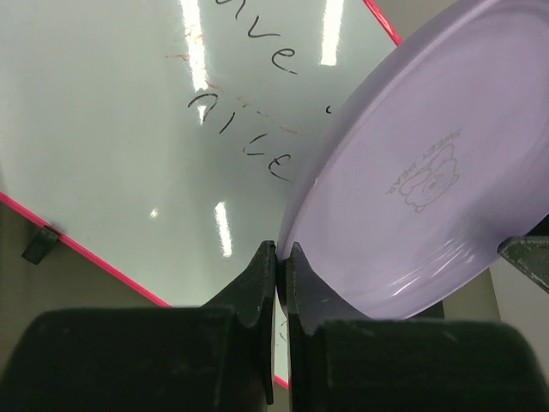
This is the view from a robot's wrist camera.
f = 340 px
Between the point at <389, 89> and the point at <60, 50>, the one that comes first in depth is the point at <389, 89>.
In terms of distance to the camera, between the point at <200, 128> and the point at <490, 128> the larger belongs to the point at <200, 128>.
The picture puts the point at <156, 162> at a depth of 25.9 cm.
